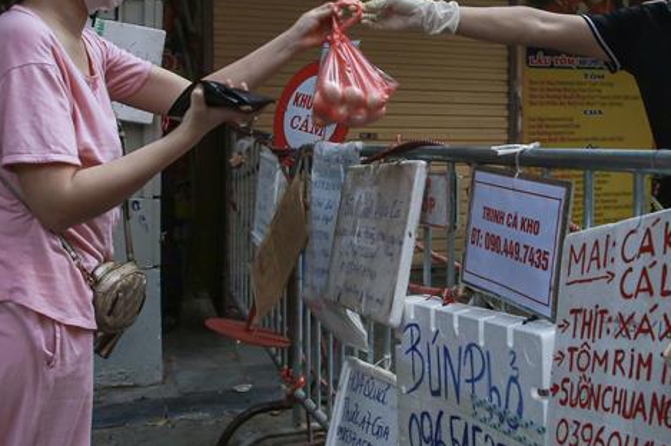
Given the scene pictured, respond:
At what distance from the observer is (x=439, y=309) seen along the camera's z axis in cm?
243

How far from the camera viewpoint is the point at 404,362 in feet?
8.57

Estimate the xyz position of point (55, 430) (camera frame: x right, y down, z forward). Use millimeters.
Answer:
(-679, 511, 2315)

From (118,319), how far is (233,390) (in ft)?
11.1

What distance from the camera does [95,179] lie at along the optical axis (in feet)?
6.92

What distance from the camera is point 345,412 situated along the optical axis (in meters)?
3.22

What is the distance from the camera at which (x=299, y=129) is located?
593cm

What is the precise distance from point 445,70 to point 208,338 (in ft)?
11.5

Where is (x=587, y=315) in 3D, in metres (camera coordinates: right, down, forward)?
(0.53, 0.20, 1.89)

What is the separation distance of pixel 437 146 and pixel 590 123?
7.04 metres

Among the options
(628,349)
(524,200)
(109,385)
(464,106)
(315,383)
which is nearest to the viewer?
(628,349)

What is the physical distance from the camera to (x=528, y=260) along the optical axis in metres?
2.16

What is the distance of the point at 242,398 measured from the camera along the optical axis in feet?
18.3

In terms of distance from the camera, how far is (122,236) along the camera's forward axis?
18.2 ft

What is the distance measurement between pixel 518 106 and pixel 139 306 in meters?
7.06

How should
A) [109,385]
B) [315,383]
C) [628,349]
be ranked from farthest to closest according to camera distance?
[109,385] → [315,383] → [628,349]

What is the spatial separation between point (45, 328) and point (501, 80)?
289 inches

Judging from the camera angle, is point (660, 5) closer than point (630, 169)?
No

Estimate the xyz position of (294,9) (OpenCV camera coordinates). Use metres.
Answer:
(-0.35, -1.88, 8.17)

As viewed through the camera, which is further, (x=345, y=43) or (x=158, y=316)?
(x=158, y=316)

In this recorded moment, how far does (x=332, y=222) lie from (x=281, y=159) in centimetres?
110

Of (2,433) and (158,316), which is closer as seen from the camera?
(2,433)

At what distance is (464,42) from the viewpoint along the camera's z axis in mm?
8916
